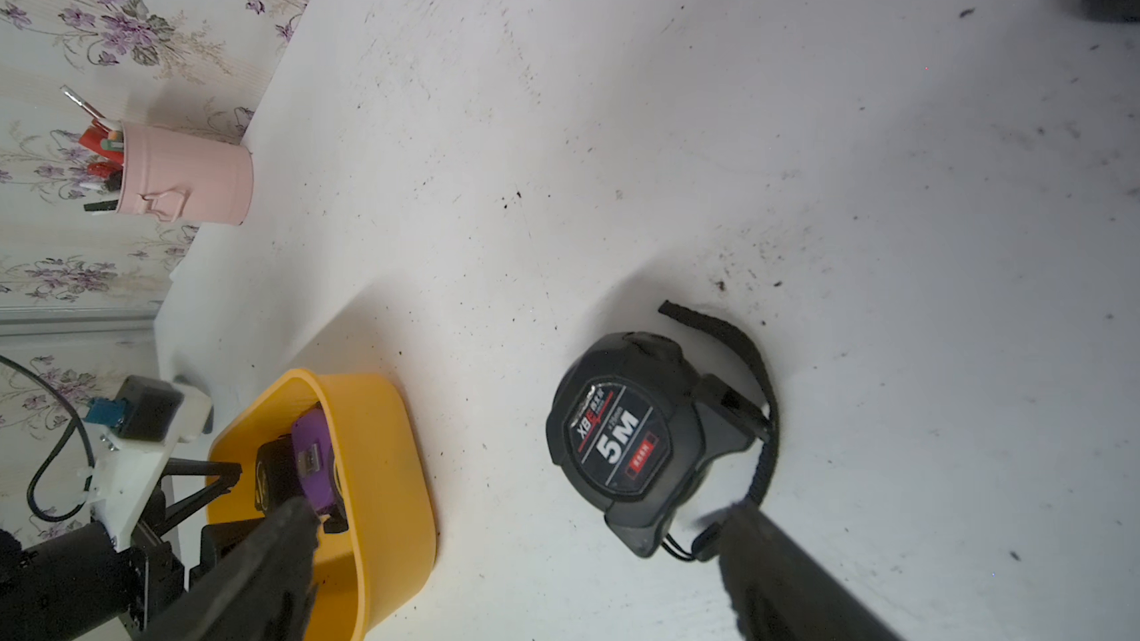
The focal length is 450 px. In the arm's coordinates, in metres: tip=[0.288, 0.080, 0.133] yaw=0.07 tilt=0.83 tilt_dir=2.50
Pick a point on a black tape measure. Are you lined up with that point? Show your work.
Black tape measure: at (640, 424)
Where the gripper would land, going straight down: (669, 428)
Error right in the image ~ -0.011 m
Error up in the image ~ 0.000 m
Image right, in the arm's axes = (cos(yaw), sin(yaw)) = (cos(0.07), sin(0.07)) = (0.998, 0.070)
Image up, in the arm's axes = (-sin(yaw), cos(yaw)) = (-0.070, 0.998)
Move = error right * image right + error up * image up = -0.011 * (0.998, 0.070) + 0.000 * (-0.070, 0.998) = (-0.011, -0.001) m
Goal = tip + move = (0.288, 0.080) + (-0.011, -0.001) = (0.277, 0.079) m
Length of the move = sqrt((-0.011)**2 + (-0.001)**2) = 0.011 m
Lined up (within 0.02 m)? 0.011 < 0.02, so yes
